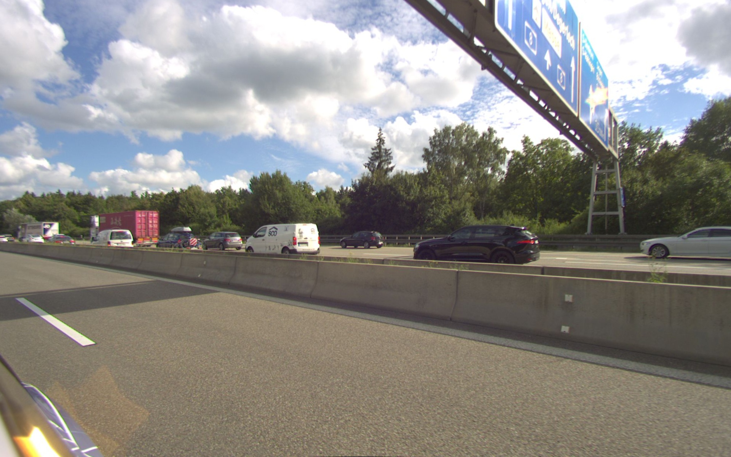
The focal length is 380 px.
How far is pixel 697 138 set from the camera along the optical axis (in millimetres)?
48772

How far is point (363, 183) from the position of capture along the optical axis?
141 ft

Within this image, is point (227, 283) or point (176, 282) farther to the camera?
point (176, 282)

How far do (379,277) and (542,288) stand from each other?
9.87ft

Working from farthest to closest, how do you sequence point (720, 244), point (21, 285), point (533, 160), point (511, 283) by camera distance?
point (533, 160), point (720, 244), point (21, 285), point (511, 283)

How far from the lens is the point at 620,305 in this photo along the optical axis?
483cm

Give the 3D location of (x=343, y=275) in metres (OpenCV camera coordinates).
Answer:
(-0.34, 0.99, 8.07)

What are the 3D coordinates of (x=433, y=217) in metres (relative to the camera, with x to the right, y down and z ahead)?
(7.55, -1.00, 39.02)

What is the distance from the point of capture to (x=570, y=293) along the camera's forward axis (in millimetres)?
5235

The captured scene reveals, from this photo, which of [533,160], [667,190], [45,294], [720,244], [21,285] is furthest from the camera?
[533,160]

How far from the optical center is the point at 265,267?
995cm

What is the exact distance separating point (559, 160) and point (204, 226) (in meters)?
57.8

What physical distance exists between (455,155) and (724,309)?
5250 centimetres

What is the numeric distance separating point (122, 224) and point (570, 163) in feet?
176

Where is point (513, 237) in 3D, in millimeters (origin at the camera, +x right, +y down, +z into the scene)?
(5670, 356, 14066)

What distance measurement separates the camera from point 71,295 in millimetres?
9462

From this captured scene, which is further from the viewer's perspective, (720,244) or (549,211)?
(549,211)

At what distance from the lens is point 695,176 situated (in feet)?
85.7

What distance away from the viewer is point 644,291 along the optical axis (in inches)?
186

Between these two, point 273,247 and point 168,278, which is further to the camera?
point 273,247

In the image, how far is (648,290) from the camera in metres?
4.69

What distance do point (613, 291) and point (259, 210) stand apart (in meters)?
58.3

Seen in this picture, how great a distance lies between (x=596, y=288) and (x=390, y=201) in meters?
36.0
